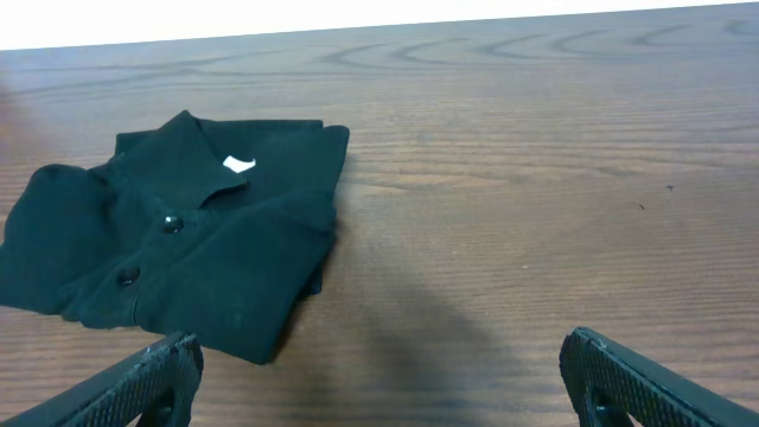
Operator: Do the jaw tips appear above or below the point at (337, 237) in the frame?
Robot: below
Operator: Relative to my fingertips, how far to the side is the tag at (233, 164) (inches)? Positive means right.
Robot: -4.7
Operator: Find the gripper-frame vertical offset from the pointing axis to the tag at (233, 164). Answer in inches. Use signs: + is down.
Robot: 1.1
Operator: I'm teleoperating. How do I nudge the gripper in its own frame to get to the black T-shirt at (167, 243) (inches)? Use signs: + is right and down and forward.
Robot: [-5.0, 1.7, 4.9]
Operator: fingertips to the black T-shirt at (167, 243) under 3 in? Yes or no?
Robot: no
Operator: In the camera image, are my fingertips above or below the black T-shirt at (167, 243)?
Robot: below
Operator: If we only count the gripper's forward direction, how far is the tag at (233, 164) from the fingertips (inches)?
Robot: 8.9
